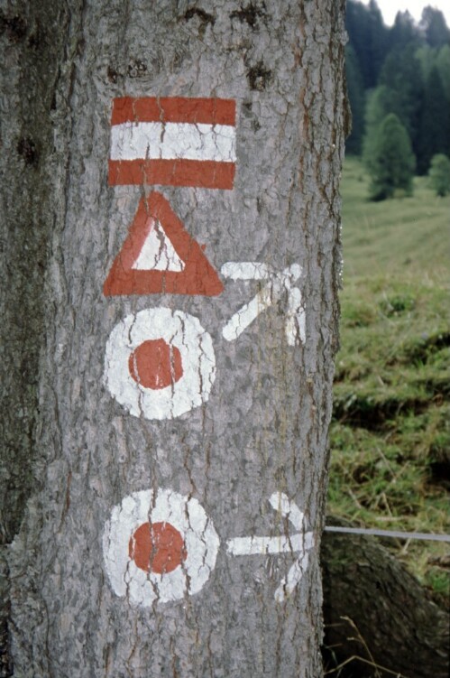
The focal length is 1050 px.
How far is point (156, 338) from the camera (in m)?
1.150
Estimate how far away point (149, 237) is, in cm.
115.1
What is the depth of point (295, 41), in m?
1.171
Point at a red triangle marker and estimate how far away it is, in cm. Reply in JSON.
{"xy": [160, 256], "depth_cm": 115.0}
